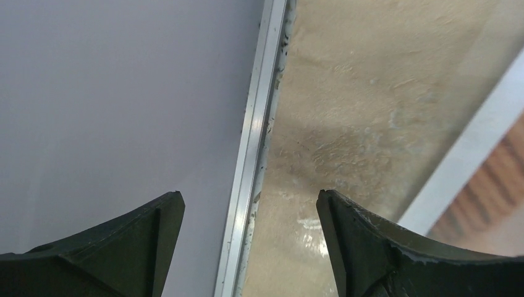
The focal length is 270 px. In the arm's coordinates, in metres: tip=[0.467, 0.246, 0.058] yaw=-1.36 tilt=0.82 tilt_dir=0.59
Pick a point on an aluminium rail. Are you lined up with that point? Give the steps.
Aluminium rail: pixel (253, 142)
Where the gripper would land if it went straight down: (276, 181)
Error right in the picture: about -0.020 m
Error up in the picture: about 0.027 m
Picture right, in the arm's axes = (cos(yaw), sin(yaw)) = (cos(-1.36), sin(-1.36)) = (0.209, -0.978)
Picture up, in the arm's axes = (-sin(yaw), cos(yaw)) = (0.978, 0.209)
Move = error right * picture right + error up * picture up = -0.020 * (0.209, -0.978) + 0.027 * (0.978, 0.209) = (0.022, 0.025) m
Target = tip + move = (0.467, 0.246) + (0.022, 0.025) = (0.489, 0.271) m
Distance to move = sqrt(0.022^2 + 0.025^2) = 0.033 m
Lined up (within 0.02 m)? 0.033 >= 0.02, so no
